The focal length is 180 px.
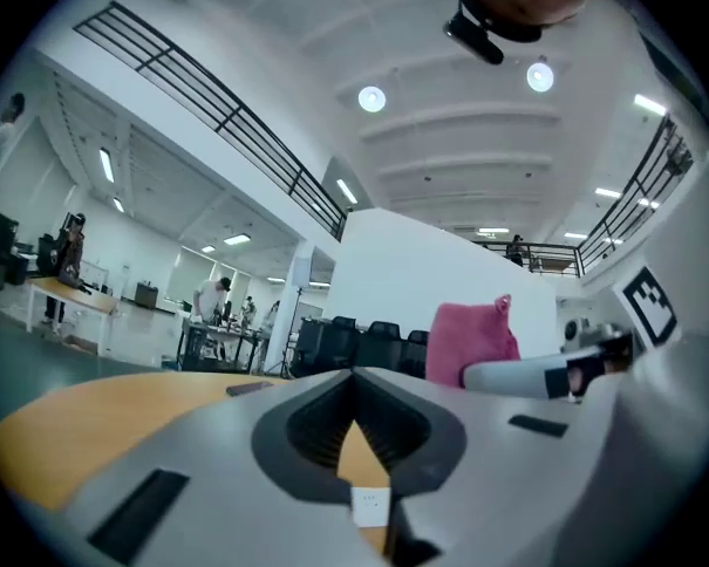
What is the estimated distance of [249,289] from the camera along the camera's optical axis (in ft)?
17.631

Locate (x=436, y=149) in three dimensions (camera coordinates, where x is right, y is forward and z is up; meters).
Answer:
(2.256, 3.891, 3.675)

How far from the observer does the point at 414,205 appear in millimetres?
6013

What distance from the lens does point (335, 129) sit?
10.850 feet

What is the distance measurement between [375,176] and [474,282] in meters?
4.302

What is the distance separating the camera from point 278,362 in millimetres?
2390

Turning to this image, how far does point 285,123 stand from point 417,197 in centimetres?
477.6

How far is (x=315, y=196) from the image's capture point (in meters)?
3.274

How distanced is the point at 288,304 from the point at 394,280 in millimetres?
1777

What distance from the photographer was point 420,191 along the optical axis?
5411 millimetres

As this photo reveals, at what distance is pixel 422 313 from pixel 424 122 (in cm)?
453.3

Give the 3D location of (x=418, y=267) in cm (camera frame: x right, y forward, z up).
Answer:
(109.1, 288.9, 26.7)

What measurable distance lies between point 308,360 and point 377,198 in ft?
16.338

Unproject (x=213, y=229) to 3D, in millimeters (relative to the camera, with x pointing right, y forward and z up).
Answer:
(-3176, 3276, 1224)

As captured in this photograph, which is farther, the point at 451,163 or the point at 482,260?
the point at 451,163

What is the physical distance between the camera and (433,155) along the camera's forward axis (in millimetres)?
4097

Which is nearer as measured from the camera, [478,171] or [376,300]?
[376,300]

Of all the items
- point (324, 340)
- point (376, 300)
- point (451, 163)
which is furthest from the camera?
point (451, 163)

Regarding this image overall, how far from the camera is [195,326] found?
1.624 m

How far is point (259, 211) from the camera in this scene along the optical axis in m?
2.325

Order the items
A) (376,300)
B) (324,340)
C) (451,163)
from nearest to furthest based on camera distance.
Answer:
(324,340), (376,300), (451,163)

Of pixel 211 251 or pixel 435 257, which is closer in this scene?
pixel 435 257

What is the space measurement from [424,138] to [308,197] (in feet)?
11.613
